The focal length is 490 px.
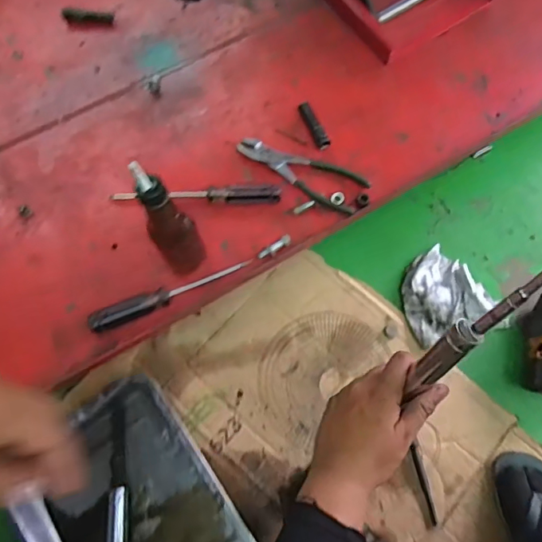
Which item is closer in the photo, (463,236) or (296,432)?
(296,432)

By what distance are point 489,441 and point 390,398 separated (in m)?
0.37

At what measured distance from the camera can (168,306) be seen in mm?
655

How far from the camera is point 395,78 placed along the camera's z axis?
760mm

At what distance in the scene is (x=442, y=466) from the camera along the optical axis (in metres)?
0.71

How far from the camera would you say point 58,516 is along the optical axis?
2.377 feet

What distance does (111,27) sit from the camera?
0.84 meters

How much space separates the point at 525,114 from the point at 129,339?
0.67 metres

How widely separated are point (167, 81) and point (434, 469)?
71.3 centimetres

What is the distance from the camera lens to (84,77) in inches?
31.66

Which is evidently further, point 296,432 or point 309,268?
point 309,268

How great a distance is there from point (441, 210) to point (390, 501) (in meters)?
0.48

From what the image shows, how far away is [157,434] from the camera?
27.93 inches

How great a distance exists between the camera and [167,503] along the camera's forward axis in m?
0.71

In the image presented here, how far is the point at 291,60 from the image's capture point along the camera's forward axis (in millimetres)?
803

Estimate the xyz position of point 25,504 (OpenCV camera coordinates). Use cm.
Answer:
(-33.9, 32.5, 71.2)

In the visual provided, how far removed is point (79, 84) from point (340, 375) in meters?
0.61

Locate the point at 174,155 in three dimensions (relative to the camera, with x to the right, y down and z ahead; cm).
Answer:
(-14.1, -17.1, 74.8)

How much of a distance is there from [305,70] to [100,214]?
0.39 meters

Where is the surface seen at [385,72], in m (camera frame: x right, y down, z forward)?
(0.181, -0.310, 0.766)

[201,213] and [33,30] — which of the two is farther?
[33,30]
